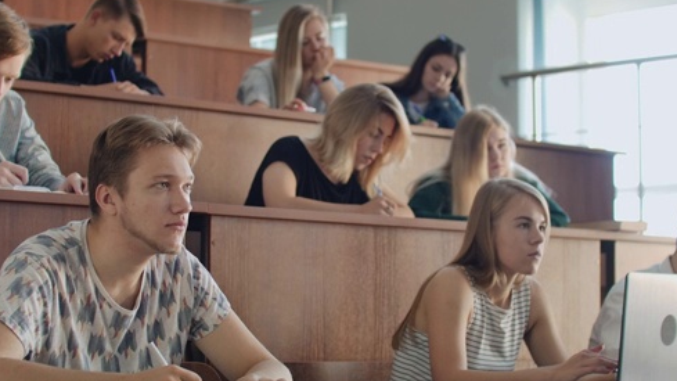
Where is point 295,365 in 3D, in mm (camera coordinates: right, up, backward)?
(-83, -338, -2577)

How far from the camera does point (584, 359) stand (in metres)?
2.45

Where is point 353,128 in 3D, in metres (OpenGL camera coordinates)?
(0.04, 0.17, -3.63)

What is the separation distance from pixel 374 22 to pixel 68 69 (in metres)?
4.48

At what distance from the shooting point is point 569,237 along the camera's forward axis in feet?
11.6

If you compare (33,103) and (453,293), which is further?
(33,103)

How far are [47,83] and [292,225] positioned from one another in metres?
0.97

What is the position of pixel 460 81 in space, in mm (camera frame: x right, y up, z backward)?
(466, 418, -5104)

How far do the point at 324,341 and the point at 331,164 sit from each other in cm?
79

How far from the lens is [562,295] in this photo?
348 cm

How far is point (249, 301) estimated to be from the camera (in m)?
2.86

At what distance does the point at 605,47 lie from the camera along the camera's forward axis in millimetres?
7685

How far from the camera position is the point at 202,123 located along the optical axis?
12.7 feet

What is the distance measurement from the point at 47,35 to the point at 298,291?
1676mm

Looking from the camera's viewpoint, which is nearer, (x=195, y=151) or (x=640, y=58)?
(x=195, y=151)

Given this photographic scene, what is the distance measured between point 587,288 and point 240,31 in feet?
12.3

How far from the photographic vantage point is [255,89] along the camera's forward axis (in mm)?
4693

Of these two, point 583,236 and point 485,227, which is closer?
point 485,227

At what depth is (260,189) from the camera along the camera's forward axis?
3559 mm

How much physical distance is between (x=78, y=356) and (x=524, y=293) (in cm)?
117

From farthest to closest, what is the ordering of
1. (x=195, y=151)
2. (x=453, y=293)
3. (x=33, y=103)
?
(x=33, y=103) > (x=453, y=293) > (x=195, y=151)

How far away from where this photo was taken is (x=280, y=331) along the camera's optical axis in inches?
114

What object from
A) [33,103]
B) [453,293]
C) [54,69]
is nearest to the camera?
[453,293]
